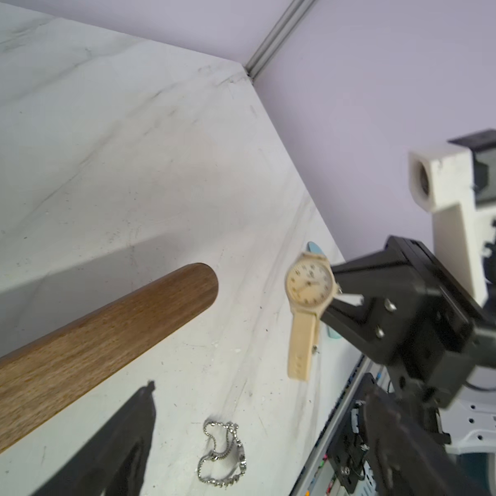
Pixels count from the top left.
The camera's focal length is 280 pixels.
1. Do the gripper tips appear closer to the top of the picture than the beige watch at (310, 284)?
No.
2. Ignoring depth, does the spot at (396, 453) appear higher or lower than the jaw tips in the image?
Lower.
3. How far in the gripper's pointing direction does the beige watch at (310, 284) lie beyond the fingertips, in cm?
9 cm.
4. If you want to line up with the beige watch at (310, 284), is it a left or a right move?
Right.
